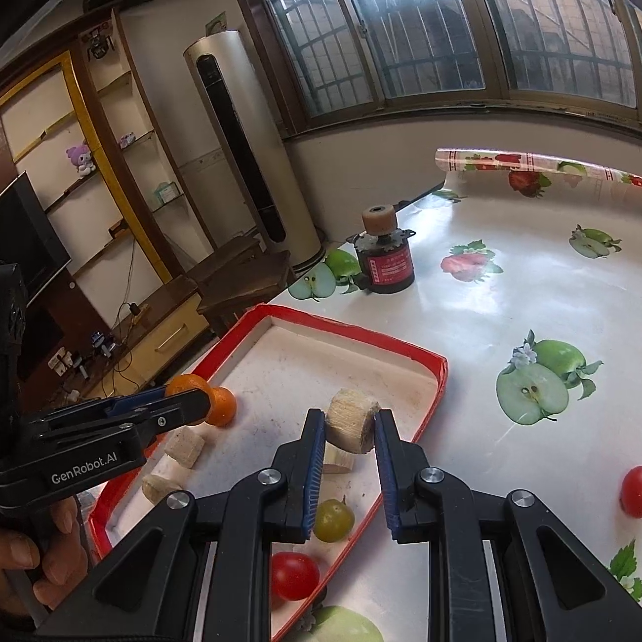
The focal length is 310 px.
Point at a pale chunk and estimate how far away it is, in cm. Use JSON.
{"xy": [350, 426], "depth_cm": 11.8}
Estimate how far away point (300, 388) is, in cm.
25.6
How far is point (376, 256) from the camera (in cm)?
29.9
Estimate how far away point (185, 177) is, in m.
1.580
